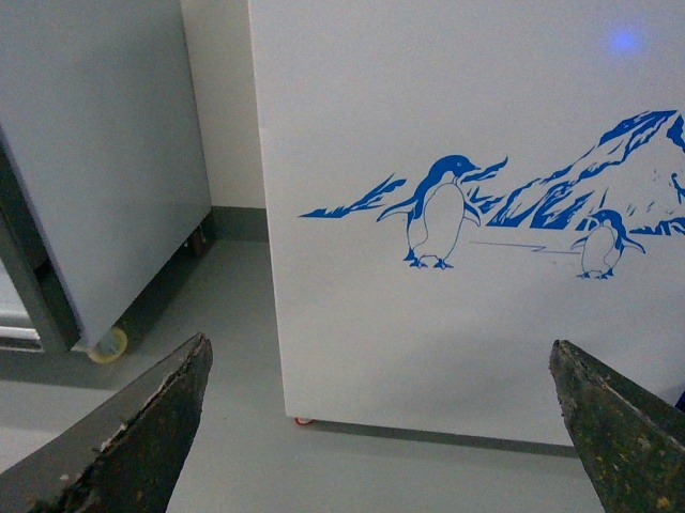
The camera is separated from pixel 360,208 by 416 millimetres.
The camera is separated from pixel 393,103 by 369 millimetres.
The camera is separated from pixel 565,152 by 368 millimetres.
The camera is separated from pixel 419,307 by 464 millimetres.
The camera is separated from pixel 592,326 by 451 millimetres.
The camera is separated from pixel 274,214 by 433 millimetres.
